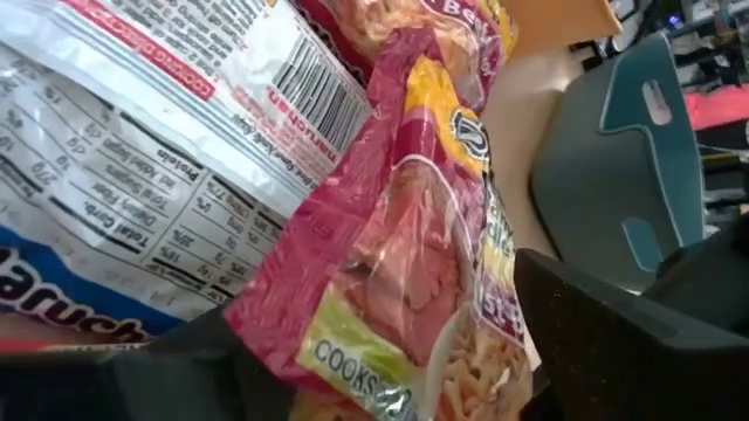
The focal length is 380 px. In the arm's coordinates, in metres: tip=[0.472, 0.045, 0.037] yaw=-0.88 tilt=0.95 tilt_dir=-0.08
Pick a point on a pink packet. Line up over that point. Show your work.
Pink packet: pixel (403, 253)
Spot straight below the gripper: (409, 275)
Gap right in the image ≈ -0.025 m
Gap up in the image ≈ 0.001 m
Image right, in the arm's axes = (cos(yaw), sin(yaw)) = (cos(-0.88), sin(-0.88)) = (0.637, -0.771)
Image up, in the arm's axes = (-sin(yaw), cos(yaw)) = (0.771, 0.637)
Move = gap right · image right + gap up · image up = -0.025 · (0.637, -0.771) + 0.001 · (0.771, 0.637) = (-0.015, 0.020) m
Target = tip + move = (0.472, 0.045) + (-0.015, 0.020) = (0.457, 0.065) m
Distance to move = √((-0.015)² + 0.020²) = 0.025 m
Lined up already (within 0.02 m)? 0.025 ≥ 0.02, so no
